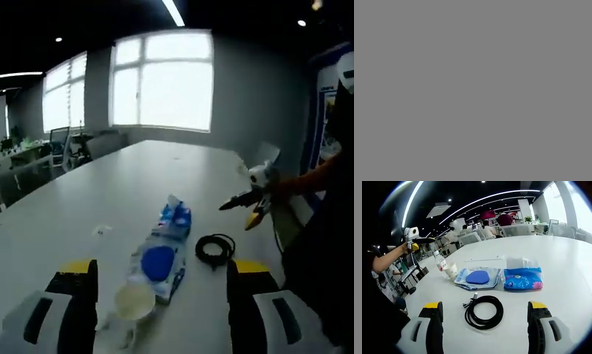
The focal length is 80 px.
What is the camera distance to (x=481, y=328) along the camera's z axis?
0.155 metres

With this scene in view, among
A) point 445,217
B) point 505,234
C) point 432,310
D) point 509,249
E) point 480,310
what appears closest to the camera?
point 432,310

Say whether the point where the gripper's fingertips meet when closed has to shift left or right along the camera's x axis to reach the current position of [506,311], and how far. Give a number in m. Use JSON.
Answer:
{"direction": "right", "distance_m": 0.054}

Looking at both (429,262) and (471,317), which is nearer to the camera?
(471,317)

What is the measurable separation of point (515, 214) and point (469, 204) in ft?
10.195

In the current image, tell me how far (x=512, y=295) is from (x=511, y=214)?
5.648 meters

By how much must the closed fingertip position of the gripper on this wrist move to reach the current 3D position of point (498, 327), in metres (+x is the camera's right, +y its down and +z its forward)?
(0.029, 0.094, 0.023)

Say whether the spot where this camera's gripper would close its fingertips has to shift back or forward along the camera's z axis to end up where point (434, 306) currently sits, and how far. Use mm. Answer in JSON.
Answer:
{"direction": "back", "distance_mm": 50}

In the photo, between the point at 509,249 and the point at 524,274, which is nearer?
the point at 524,274

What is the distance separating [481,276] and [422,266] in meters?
2.132

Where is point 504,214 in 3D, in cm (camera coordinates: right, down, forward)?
(77.5, -201.3, 219.7)

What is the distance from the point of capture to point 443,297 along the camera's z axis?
0.304m

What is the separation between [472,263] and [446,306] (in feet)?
1.079

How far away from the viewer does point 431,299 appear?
31.3 centimetres

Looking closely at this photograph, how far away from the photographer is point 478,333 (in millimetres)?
149

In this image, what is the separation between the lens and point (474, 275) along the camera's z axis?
0.353m

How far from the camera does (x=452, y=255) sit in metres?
0.906

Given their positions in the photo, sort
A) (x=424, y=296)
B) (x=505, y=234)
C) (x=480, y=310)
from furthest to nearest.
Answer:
1. (x=505, y=234)
2. (x=424, y=296)
3. (x=480, y=310)

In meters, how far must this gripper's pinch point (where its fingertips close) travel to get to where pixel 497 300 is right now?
0.098

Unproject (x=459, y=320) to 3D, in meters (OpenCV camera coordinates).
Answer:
(-0.076, 0.164, 0.193)

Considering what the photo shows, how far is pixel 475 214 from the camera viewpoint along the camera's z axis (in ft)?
14.891

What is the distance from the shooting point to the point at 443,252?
14.563 ft

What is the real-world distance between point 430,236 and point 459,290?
253.61 inches

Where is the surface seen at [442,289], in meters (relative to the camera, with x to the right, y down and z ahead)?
(-0.218, 0.112, 0.356)

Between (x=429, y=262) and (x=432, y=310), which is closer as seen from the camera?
(x=432, y=310)

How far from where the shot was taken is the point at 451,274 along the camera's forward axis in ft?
1.195

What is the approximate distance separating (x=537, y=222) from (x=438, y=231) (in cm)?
669.5
